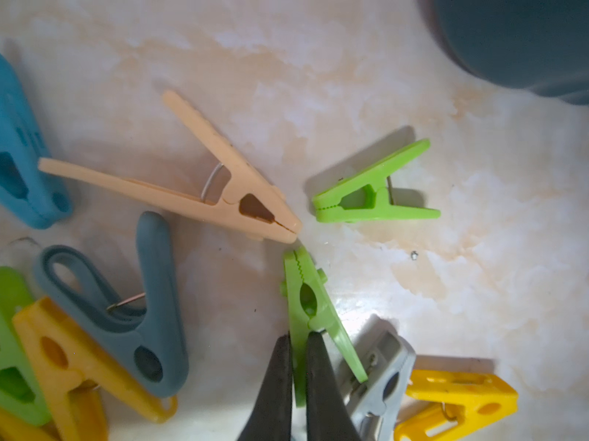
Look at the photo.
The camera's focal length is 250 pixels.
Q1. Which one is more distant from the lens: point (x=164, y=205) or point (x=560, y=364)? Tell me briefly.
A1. Point (x=560, y=364) lies farther out.

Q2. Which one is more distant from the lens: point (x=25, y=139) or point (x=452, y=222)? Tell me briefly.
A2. Point (x=452, y=222) lies farther out.

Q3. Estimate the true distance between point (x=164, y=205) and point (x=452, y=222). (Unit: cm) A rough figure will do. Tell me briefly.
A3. My estimate is 11 cm.

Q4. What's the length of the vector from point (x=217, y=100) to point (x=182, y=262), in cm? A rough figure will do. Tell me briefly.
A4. Close to 5 cm.

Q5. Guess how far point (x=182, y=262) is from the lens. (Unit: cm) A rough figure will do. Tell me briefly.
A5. I'd say 9 cm.

